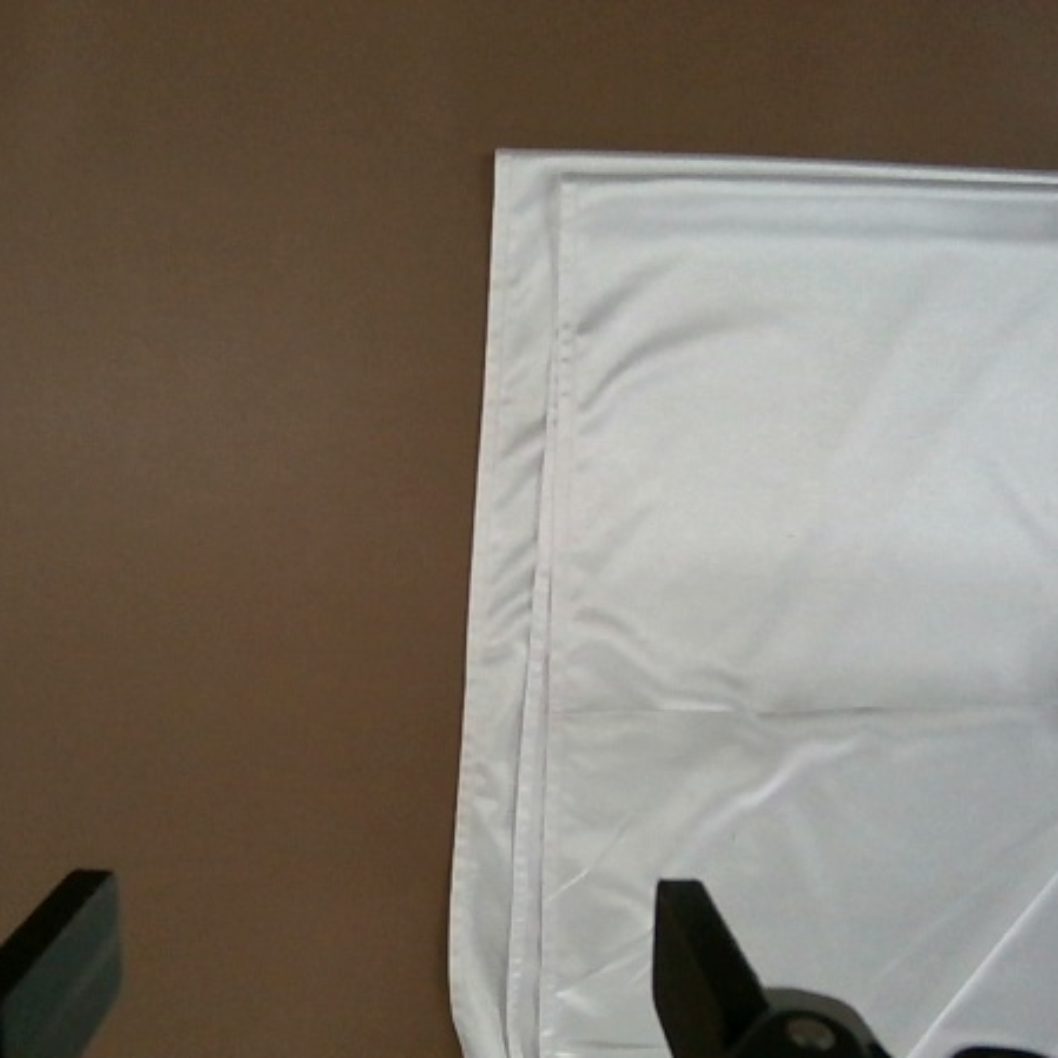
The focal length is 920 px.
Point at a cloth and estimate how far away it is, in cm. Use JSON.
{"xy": [832, 500], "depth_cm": 61.4}
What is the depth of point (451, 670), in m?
0.63
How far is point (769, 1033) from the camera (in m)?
0.11
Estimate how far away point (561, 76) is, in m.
0.59
